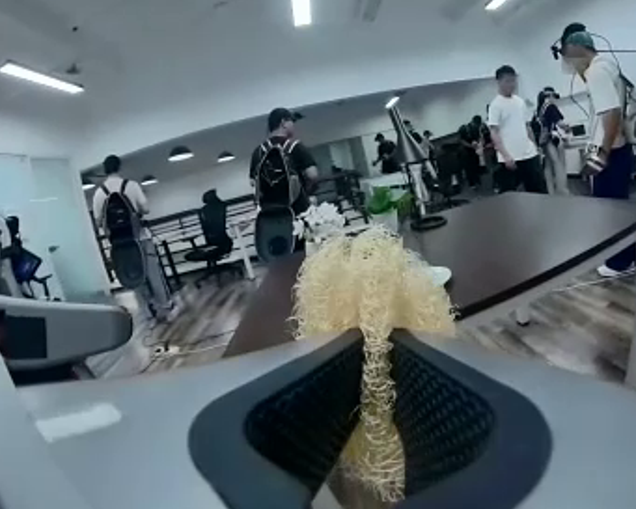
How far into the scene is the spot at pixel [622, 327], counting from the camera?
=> around 90 centimeters
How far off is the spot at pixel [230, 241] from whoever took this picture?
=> around 373 centimeters
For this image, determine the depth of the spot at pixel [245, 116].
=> around 382 centimeters
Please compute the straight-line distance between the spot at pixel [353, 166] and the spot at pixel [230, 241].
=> around 250 centimeters
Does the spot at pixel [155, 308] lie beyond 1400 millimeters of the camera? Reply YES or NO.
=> YES
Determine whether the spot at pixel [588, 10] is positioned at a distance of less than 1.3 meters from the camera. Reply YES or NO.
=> NO
